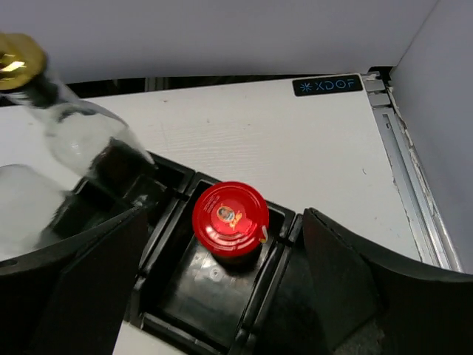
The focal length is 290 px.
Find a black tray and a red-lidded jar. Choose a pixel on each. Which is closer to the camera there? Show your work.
Black tray: pixel (191, 302), depth ~ 34.7 cm
Red-lidded jar: pixel (230, 214), depth ~ 24.7 cm
Depths: 24.7 < 34.7
Closer to the camera: red-lidded jar
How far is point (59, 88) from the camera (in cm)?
17.6
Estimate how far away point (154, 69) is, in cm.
48.4
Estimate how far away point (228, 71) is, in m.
0.487
